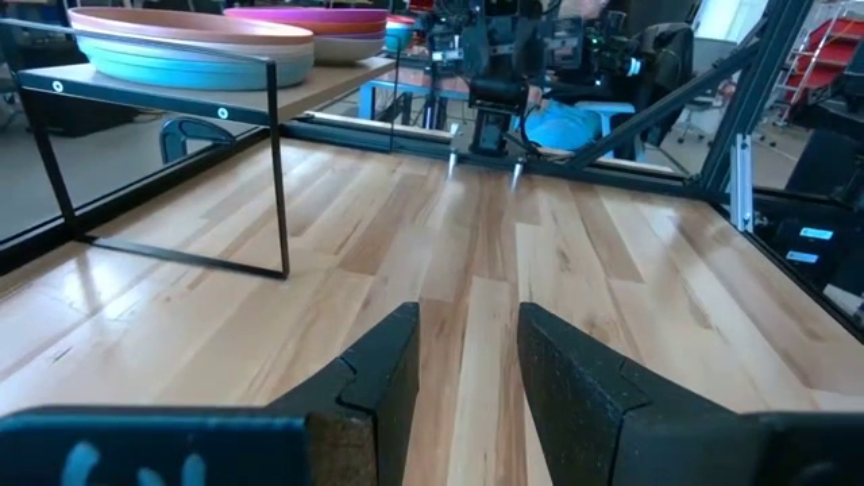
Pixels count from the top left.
Which way to the pale blue-green plate at <189, 54> from the tool tip, left or right? Answer: Left
In the gripper's own coordinates, how far up or down is the pale blue-green plate at <189, 54> from its approach axis? A rough figure will do. Answer: Up 3 in
How far ahead of the fingertips is the pale blue-green plate at <189, 54>, measured along the gripper's pointing direction? A rough figure will do. Answer: 10 in
